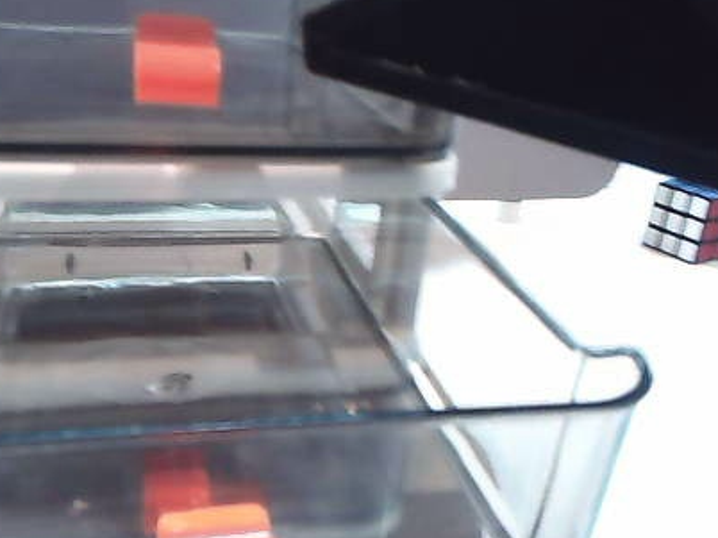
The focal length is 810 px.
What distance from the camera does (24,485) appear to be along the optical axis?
102 millimetres

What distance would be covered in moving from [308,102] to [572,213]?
717mm

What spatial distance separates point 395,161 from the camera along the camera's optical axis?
0.185 meters

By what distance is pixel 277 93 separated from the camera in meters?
0.174

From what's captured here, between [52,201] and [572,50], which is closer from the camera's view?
[572,50]

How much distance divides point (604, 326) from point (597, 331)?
1.6 centimetres

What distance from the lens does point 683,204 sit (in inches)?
29.64

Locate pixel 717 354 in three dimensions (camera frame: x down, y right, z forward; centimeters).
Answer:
(6.2, 25.5, 59.8)

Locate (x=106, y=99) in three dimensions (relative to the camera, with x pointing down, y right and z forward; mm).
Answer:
(-35, -52, 166)

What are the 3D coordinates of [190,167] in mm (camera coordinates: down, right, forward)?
(-21, -36, 171)

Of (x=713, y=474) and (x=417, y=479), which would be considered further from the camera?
(x=713, y=474)

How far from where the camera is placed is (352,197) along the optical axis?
18.4 centimetres

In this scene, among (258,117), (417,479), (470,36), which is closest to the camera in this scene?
(417,479)

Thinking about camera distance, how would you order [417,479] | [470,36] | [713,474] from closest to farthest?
[417,479]
[470,36]
[713,474]

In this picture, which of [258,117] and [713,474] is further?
[713,474]

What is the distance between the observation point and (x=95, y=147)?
16.9 cm

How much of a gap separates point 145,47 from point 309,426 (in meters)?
0.090

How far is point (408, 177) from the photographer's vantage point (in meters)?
0.184

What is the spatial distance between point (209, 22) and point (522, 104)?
65mm

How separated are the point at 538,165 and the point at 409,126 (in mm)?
508

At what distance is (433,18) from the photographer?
0.149 metres

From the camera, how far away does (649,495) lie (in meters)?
0.426
